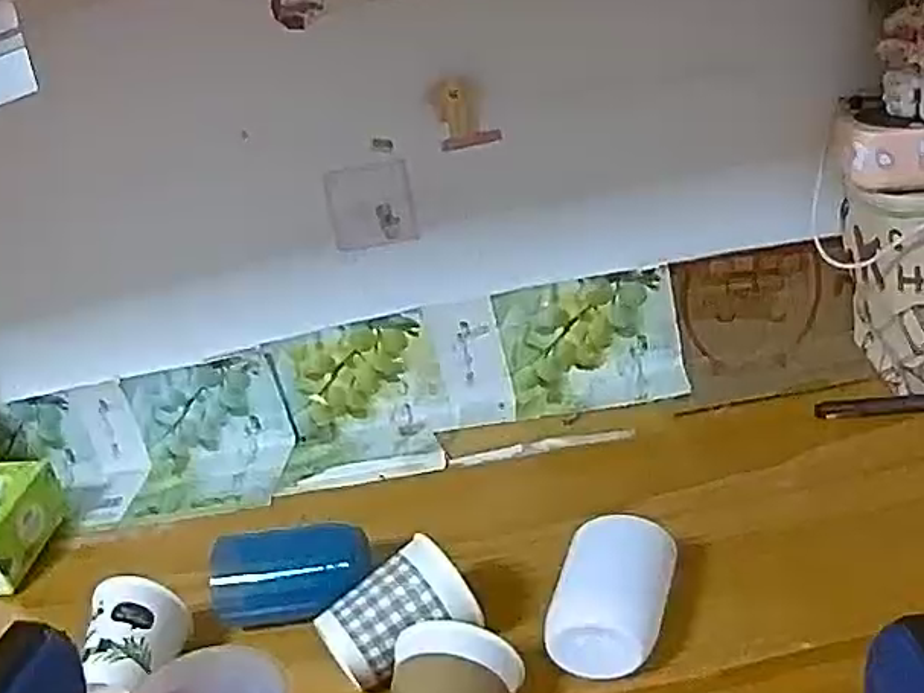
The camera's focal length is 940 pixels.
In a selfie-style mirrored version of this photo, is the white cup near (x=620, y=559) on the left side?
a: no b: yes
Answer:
b: yes
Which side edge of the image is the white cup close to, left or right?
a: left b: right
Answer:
b: right
